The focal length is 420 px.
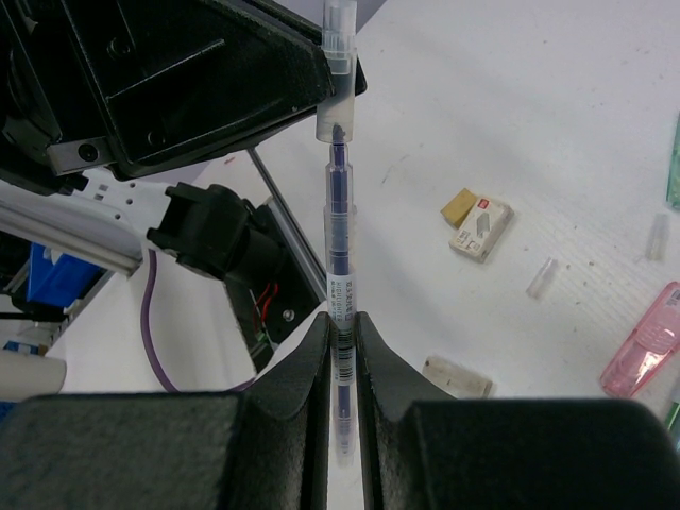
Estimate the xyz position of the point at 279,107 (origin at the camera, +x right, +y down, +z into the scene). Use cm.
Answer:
(-1.8, -4.1, 11.0)

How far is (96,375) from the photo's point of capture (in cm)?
68.0

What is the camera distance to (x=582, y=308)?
0.302 m

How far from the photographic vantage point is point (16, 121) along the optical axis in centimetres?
20.0

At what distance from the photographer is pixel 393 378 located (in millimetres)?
86

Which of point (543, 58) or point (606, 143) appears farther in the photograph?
point (543, 58)

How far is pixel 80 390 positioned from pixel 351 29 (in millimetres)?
794

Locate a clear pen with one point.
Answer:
(337,213)

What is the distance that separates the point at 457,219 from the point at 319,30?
0.955 feet

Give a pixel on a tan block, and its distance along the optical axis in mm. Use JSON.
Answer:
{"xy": [460, 204], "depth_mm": 383}

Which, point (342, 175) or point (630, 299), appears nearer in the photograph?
point (342, 175)

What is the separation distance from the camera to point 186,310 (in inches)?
23.45

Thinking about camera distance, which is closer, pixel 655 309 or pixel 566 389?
pixel 655 309

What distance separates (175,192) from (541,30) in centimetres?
39.8

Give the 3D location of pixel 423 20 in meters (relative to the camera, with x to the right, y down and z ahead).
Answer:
(0.096, -0.310, 0.533)

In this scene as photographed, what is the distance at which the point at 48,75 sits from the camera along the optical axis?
0.135 metres

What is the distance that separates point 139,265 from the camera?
0.735 meters

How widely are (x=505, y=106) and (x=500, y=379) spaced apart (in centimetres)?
26.2

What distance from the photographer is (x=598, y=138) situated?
34.2 centimetres
